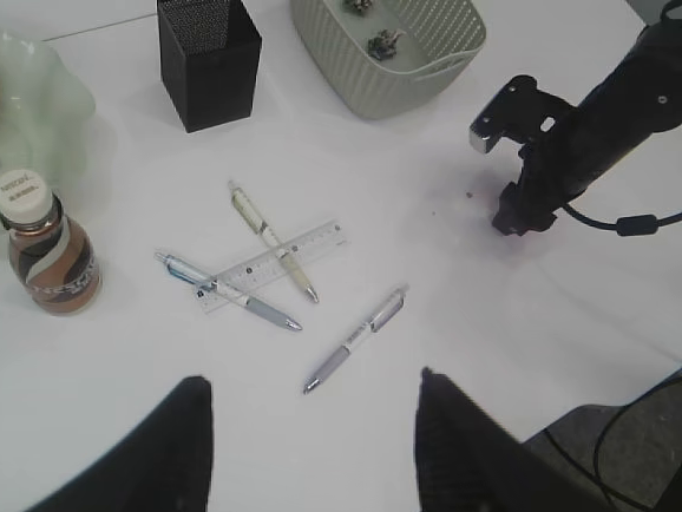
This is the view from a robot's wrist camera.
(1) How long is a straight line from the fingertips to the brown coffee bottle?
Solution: roughly 34.4 centimeters
